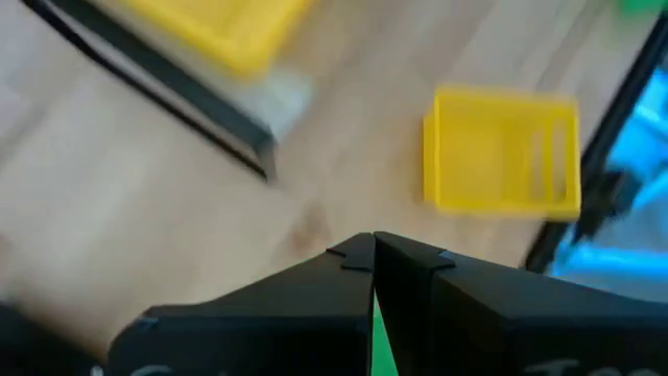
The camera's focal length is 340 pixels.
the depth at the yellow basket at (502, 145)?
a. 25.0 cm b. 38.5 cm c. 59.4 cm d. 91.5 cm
b.
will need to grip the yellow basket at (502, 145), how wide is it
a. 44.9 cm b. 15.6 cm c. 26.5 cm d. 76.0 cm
b.
